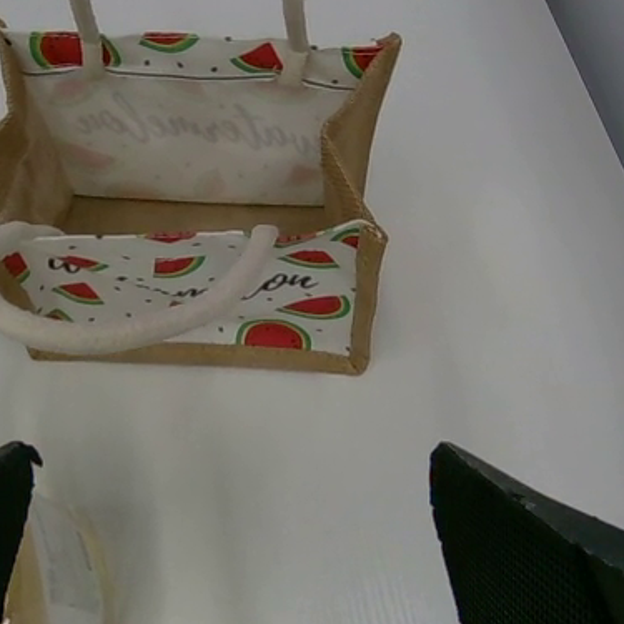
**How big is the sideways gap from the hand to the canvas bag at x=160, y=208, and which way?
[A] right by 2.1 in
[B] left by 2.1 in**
[B]

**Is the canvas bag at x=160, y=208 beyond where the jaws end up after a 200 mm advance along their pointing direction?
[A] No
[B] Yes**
[B]

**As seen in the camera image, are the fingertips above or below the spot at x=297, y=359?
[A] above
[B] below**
[B]

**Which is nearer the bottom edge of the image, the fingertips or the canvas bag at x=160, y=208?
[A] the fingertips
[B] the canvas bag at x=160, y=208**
[A]

